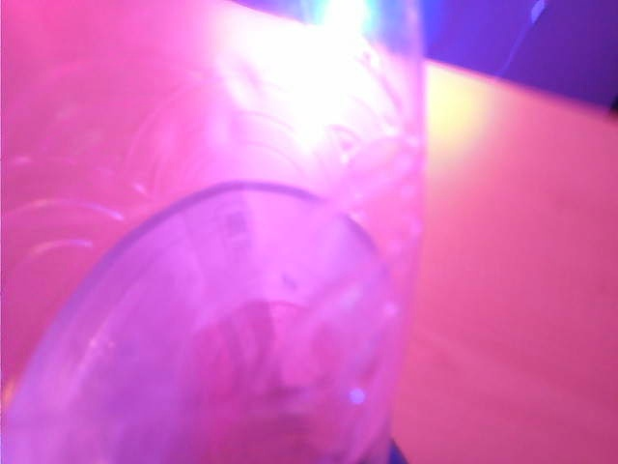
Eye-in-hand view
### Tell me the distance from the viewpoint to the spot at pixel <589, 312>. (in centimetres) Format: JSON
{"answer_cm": 28.7}

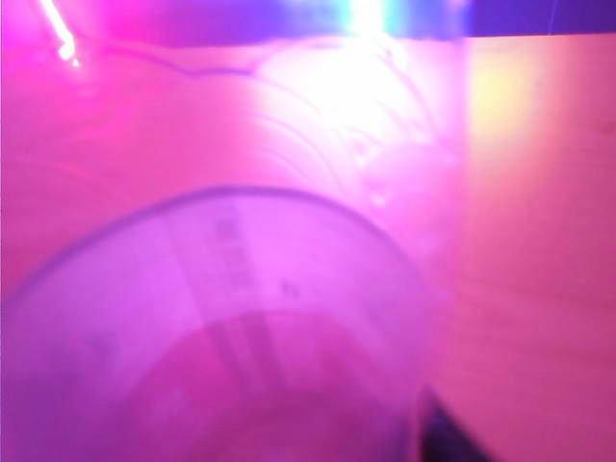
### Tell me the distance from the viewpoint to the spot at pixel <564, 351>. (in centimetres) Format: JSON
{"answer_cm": 19.0}

